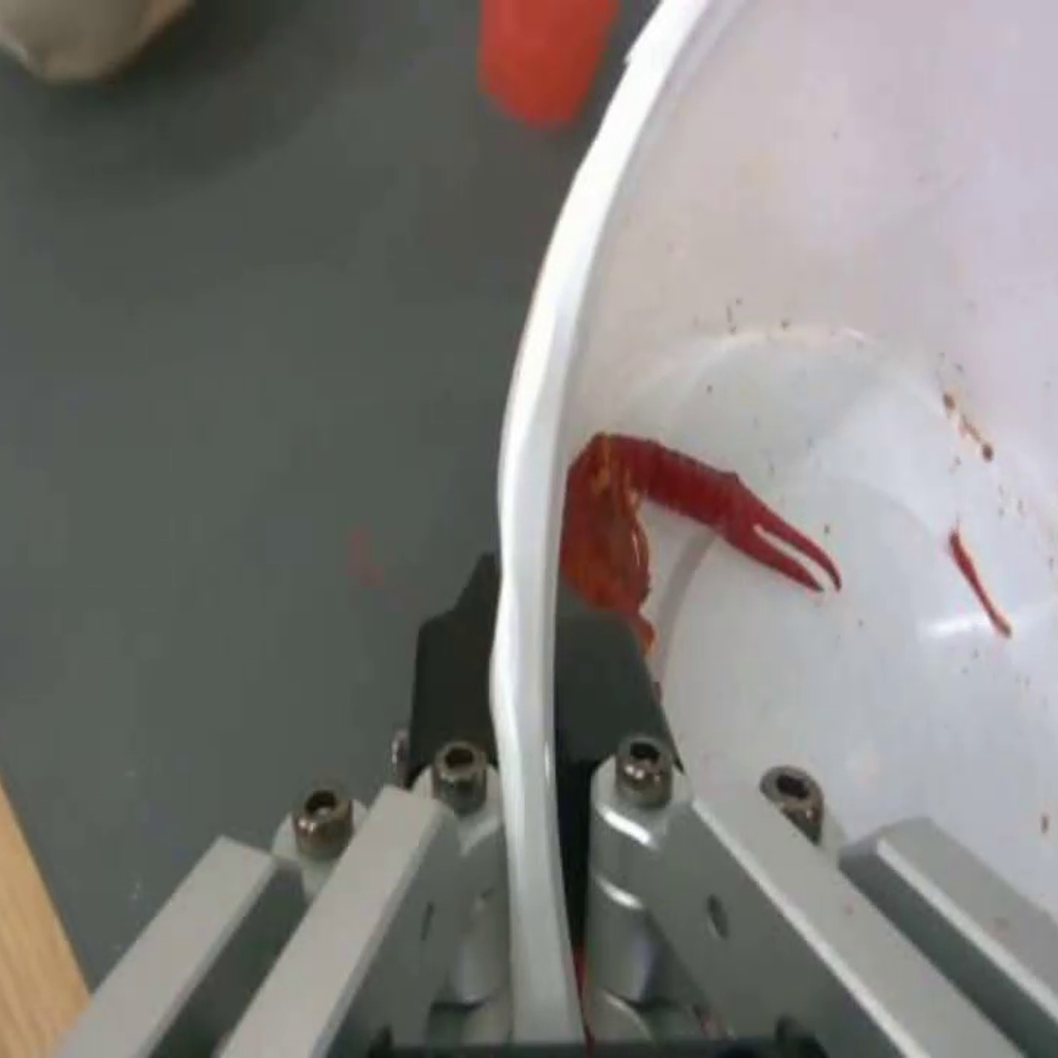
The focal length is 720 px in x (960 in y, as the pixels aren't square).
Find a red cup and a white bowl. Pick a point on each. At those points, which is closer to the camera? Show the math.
Red cup: at (540, 50), depth: about 30.9 cm
White bowl: at (866, 443), depth: about 18.8 cm
Depths: 18.8 < 30.9
Closer: white bowl
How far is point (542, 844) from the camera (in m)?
0.093
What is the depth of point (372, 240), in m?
0.306
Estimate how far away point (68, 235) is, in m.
0.288
